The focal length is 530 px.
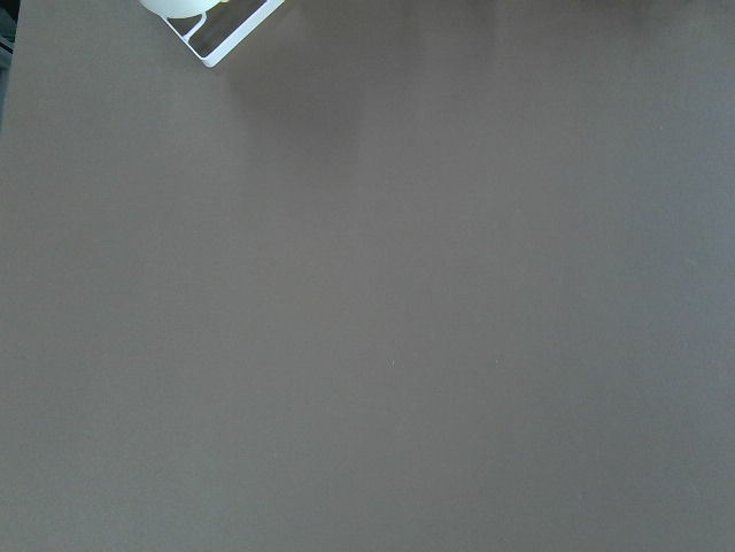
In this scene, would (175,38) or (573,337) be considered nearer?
(573,337)

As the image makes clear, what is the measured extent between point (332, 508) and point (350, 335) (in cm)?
13.0

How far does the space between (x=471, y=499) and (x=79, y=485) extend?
30.0 centimetres

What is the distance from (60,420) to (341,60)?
35.7 centimetres

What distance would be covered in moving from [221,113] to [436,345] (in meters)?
0.247

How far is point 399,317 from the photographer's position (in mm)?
404

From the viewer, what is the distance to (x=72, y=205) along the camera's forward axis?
0.426 meters

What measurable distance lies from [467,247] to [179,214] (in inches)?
8.87

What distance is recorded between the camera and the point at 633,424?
15.29 inches

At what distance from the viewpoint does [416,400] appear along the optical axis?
0.399m

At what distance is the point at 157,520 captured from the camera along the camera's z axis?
40.7 cm

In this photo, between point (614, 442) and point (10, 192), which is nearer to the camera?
point (614, 442)

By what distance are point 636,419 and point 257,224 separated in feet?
1.040

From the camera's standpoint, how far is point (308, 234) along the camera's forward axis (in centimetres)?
41.2

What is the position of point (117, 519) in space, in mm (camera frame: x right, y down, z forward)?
(-192, 184, 409)

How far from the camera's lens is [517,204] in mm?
402

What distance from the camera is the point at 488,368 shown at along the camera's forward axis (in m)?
0.397

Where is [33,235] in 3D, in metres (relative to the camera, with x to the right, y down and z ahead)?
(-0.268, -0.035, 0.427)

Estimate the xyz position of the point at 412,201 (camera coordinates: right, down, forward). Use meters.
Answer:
(0.034, -0.059, 0.408)

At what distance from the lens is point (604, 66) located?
1.325ft
